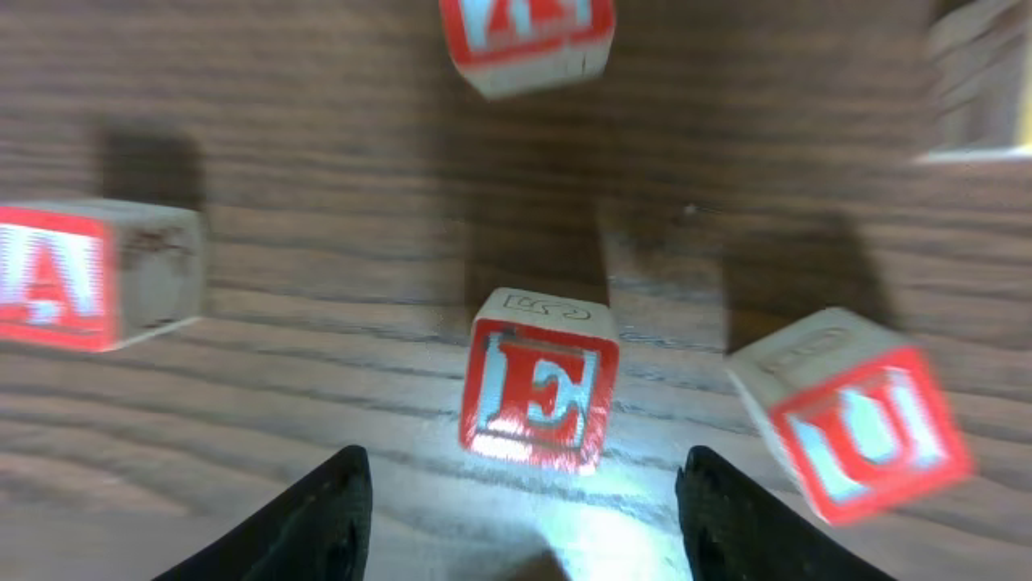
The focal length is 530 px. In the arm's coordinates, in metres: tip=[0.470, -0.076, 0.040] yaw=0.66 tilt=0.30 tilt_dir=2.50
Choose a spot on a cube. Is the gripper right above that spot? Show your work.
Cube: pixel (66, 278)
Going straight down, the gripper lands at: (521, 440)
Error right in the picture ≈ -0.100 m
Error up in the picture ≈ 0.033 m
Picture right, in the arm's axes = (cos(yaw), sin(yaw)) = (cos(0.66), sin(0.66)) = (0.790, 0.613)
Picture up, in the arm's axes = (-sin(yaw), cos(yaw)) = (-0.613, 0.790)
Move = error right × picture right + error up × picture up = -0.100 × (0.790, 0.613) + 0.033 × (-0.613, 0.790) = (-0.099, -0.035) m
Goal = tip + move = (0.470, -0.076) + (-0.099, -0.035) = (0.371, -0.111) m
Distance to move = √((-0.099)² + (-0.035)²) = 0.105 m
Lined up (within 0.02 m)? 0.105 ≥ 0.02, so no
